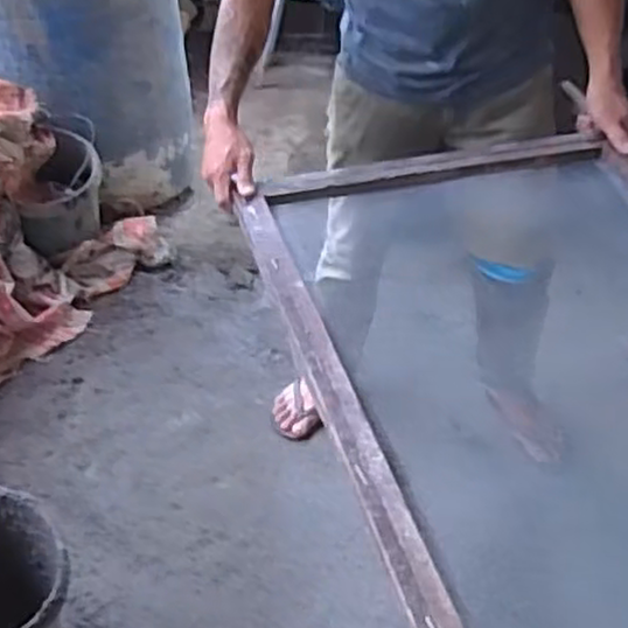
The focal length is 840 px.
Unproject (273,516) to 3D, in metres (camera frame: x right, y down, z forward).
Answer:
(-0.089, 0.425, 1.764)

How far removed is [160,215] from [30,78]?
1.893ft

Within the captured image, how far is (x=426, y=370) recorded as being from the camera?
6.463 ft

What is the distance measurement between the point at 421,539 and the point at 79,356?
4.527ft

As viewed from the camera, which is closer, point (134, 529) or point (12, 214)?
point (134, 529)

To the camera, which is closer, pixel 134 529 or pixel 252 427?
pixel 134 529

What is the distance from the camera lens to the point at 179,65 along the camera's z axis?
239.3 centimetres

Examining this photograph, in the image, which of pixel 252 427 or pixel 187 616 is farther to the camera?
pixel 252 427

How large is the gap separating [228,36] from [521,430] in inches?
44.52

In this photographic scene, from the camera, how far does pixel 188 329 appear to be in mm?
2171

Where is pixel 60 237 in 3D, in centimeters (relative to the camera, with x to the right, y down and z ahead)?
(-68.0, -20.5, 216.0)

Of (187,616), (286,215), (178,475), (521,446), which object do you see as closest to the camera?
(187,616)

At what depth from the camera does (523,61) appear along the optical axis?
1427mm

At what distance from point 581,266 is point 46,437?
1.302 meters

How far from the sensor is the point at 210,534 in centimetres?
171.2

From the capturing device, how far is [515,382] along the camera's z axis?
6.475ft

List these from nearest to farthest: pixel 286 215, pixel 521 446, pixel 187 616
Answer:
pixel 187 616 < pixel 521 446 < pixel 286 215

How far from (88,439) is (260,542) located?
0.447 m

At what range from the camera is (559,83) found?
5.035 ft

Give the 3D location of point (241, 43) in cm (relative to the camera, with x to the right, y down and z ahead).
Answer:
(-12.0, -43.3, 133.9)

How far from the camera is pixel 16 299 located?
198.9 centimetres

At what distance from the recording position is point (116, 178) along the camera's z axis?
7.864 ft

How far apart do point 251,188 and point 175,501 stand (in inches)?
30.39
